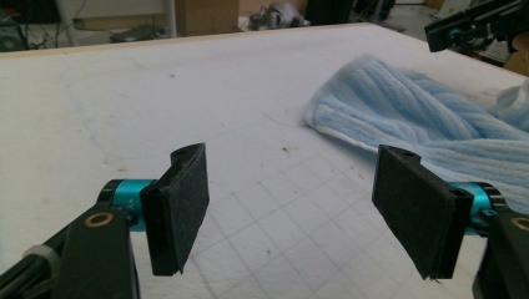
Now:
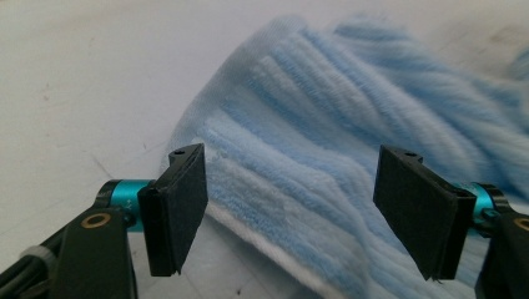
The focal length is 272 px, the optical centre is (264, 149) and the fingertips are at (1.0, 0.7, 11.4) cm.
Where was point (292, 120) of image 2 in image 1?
[370, 103]
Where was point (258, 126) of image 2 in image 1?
[352, 104]
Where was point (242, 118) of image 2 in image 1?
[343, 100]
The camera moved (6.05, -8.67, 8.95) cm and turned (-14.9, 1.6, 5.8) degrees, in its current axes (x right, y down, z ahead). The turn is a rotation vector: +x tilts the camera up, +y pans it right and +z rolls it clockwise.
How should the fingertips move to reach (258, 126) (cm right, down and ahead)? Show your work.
Match in image 1: (352, 104)
Lens distortion: small
With the camera's turn undone = (352, 104) rotated by (14.9, -1.6, -5.8) degrees = (342, 18)
Parallax in y = 18 - 126 = -108 px
Pixels from centre = 18 - 149 = -131 px
Depth = (focal length × move down - pixels from centre × move ahead) / parallax = (272 × (-8.67) - (-131) × 8.95) / (-108) = (-2358.24 - (-1172.45)) / (-108) = -1185.79 / (-108) = 11.0 cm
Right of the camera = (x - centre x) × depth / focal length = (258 - 264) × 11.0 / 272 = -0.2 cm
Down from the camera = (y - centre y) × depth / focal length = (126 - 149) × 11.0 / 272 = -0.9 cm
From the fingertips = (right, down, depth) - fingertips = (-0.2, -0.9, 11.0) - (1.0, 0.7, 11.4) = (-1.2, -1.6, -0.4) cm
Between the fingers? maybe
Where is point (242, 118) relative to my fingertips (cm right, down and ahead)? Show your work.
Match in image 1: (343, 100)
Lens distortion: small
With the camera's turn undone = (343, 100) rotated by (14.9, -1.6, -5.8) degrees = (332, 14)
Parallax in y = 14 - 118 = -104 px
Pixels from centre = 14 - 149 = -135 px
Depth = (focal length × move down - pixels from centre × move ahead) / parallax = (272 × (-8.67) - (-135) × 8.95) / (-104) = (-2358.24 - (-1208.25)) / (-104) = -1149.99 / (-104) = 11.1 cm
Right of the camera = (x - centre x) × depth / focal length = (242 - 264) × 11.1 / 272 = -0.9 cm
Down from the camera = (y - centre y) × depth / focal length = (118 - 149) × 11.1 / 272 = -1.3 cm
From the fingertips = (right, down, depth) - fingertips = (-0.9, -1.3, 11.1) - (1.0, 0.7, 11.4) = (-1.9, -2.0, -0.3) cm
Between the fingers? no
